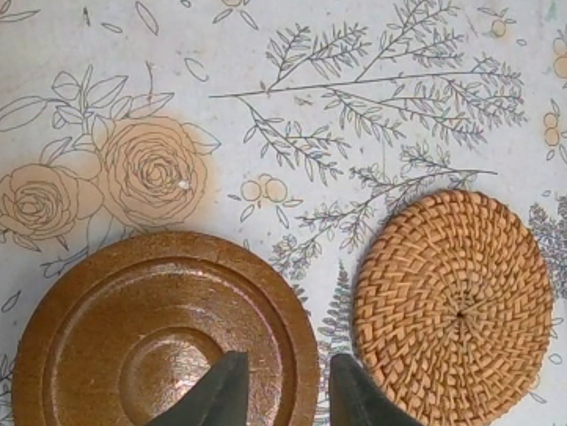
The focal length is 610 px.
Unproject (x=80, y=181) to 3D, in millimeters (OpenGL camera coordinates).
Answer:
(-71, 11, -218)

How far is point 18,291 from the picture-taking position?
0.676ft

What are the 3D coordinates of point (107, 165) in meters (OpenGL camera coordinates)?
(-0.062, 0.016, -0.222)

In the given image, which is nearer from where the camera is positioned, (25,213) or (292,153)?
(25,213)

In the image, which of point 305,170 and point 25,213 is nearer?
point 25,213

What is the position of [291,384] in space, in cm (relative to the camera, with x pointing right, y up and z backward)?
(0.3, -6.5, -22.8)

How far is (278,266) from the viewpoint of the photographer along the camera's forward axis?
0.794 ft

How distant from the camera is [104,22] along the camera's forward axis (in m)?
0.228

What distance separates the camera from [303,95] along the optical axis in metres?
0.254

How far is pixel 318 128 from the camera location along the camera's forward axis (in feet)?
0.837

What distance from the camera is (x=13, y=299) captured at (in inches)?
8.08

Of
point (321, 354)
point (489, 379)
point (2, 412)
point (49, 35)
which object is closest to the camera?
point (2, 412)

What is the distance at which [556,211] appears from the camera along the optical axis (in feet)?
0.982

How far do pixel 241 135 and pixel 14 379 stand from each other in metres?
0.119

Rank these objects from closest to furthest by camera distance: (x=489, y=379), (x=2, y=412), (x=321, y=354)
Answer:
(x=2, y=412) < (x=321, y=354) < (x=489, y=379)

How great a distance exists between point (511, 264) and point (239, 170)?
0.438 feet

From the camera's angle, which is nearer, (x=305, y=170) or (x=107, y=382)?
(x=107, y=382)

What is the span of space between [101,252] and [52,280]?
0.82 inches

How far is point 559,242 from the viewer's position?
0.298m

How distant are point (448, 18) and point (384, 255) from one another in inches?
4.52

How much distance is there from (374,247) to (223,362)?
0.135 metres

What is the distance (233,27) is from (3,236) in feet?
0.378

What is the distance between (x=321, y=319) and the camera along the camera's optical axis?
9.70 inches
